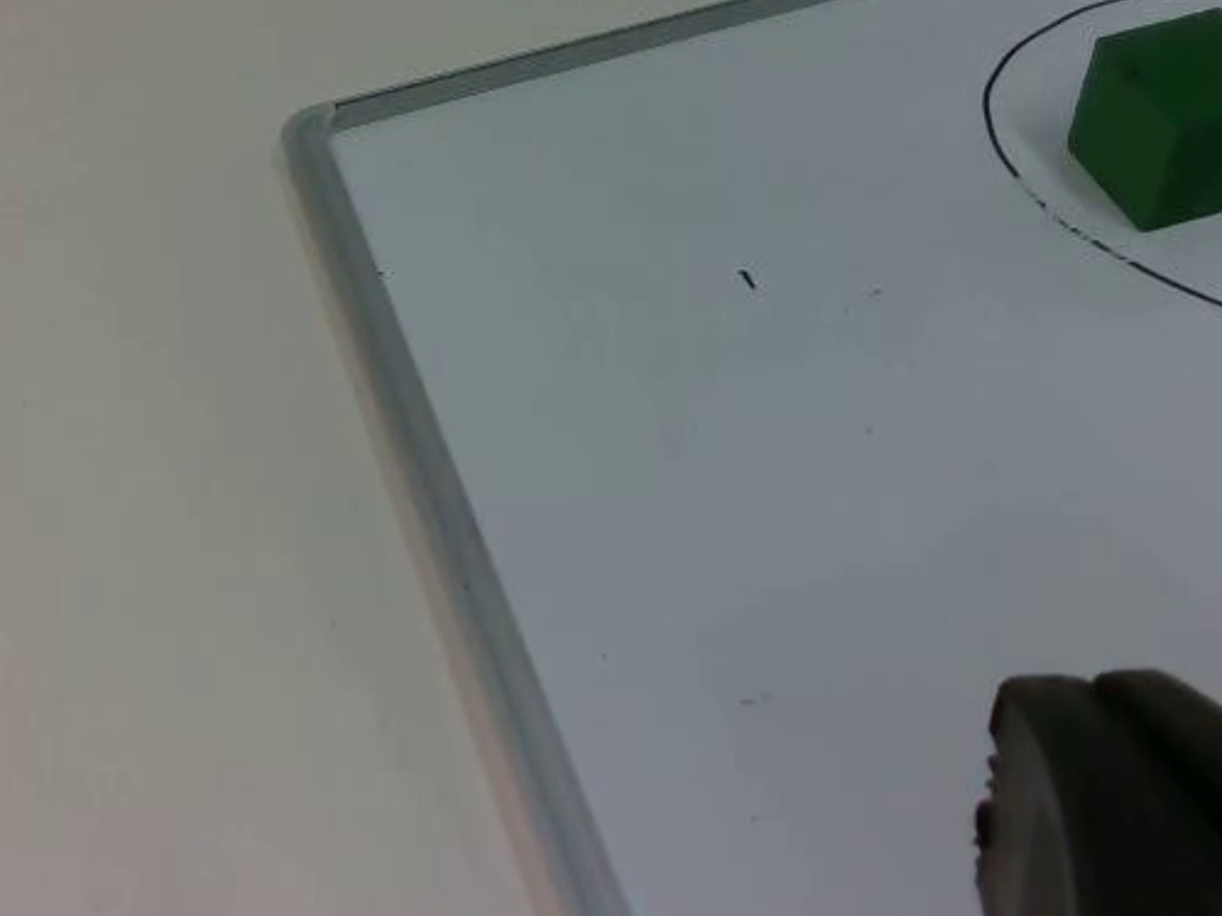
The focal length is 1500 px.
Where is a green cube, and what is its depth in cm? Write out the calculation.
Location: (1174, 118)
Endpoints: (1151, 25), (1201, 217)
Size in the image = √((1201 − 1151)² + (217 − 25)²) = 198 px
Actual size ≈ 6.8 cm
Distance = focal length × actual size / size in the image = 1500 × 6.8 / 198 = 51.5 cm
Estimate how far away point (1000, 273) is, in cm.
51.9
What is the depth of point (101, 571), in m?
0.459
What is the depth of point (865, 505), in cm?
45.8
